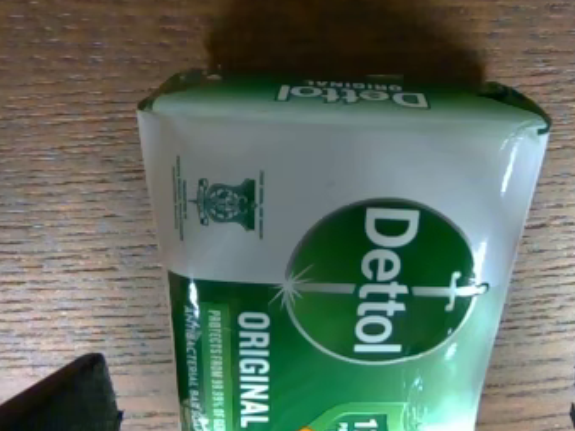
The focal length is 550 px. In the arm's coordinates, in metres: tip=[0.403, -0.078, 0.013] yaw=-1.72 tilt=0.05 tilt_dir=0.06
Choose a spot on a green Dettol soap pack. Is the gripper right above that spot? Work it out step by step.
Green Dettol soap pack: at (340, 302)
Where the gripper would land: (345, 380)
Error right in the image ≈ -0.001 m
Error up in the image ≈ 0.022 m
Image right, in the arm's axes = (cos(yaw), sin(yaw)) = (cos(-1.72), sin(-1.72)) = (-0.149, -0.989)
Image up, in the arm's axes = (-sin(yaw), cos(yaw)) = (0.989, -0.149)
Move = error right × image right + error up × image up = -0.001 × (-0.149, -0.989) + 0.022 × (0.989, -0.149) = (0.022, -0.002) m
New position = tip + move = (0.403, -0.078) + (0.022, -0.002) = (0.425, -0.080) m
Distance to move = √(0.022² + (-0.002)²) = 0.022 m
Lined up (within 0.02 m)? 0.022 ≥ 0.02, so no
